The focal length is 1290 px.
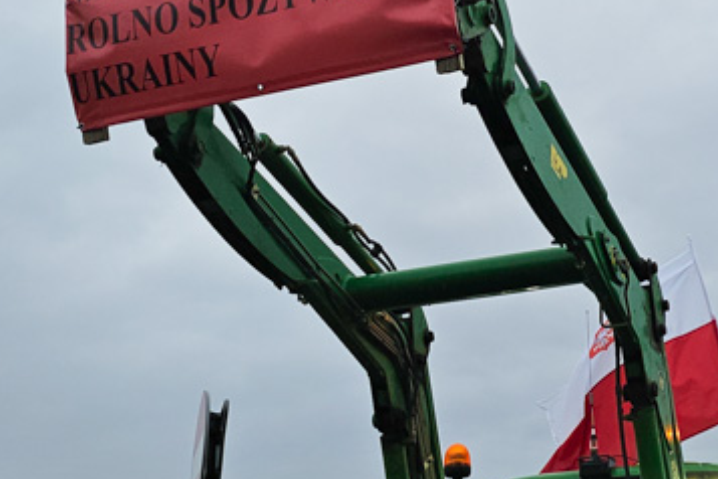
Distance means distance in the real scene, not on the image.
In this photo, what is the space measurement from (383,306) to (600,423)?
12.2ft

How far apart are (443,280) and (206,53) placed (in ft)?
6.71

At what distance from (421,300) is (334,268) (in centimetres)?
54

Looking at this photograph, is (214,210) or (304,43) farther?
(214,210)

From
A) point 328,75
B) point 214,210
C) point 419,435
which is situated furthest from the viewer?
point 419,435

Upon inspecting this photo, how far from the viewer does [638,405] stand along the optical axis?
6.52 m

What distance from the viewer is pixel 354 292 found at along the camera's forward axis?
719cm

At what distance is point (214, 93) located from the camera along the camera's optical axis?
5.53 m

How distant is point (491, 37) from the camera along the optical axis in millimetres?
5528

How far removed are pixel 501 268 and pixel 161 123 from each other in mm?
1984

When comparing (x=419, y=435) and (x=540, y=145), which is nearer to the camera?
(x=540, y=145)

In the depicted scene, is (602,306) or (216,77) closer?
(216,77)

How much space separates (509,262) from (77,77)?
2.41 meters

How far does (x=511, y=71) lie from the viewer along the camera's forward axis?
5660mm

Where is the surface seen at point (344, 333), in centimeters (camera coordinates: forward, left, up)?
(727, 7, -51)

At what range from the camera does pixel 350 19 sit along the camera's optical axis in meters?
5.29

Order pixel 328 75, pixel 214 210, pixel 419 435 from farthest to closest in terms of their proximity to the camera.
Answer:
pixel 419 435
pixel 214 210
pixel 328 75

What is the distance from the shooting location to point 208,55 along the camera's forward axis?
18.3 ft

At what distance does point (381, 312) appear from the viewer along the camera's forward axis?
24.5 feet

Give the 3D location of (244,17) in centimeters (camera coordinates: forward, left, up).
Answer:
(554, 49, 95)

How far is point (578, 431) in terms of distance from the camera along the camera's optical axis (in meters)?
10.3

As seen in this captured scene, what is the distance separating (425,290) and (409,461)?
3.61 ft

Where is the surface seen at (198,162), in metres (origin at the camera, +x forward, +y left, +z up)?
(6.14, 0.74, 0.37)
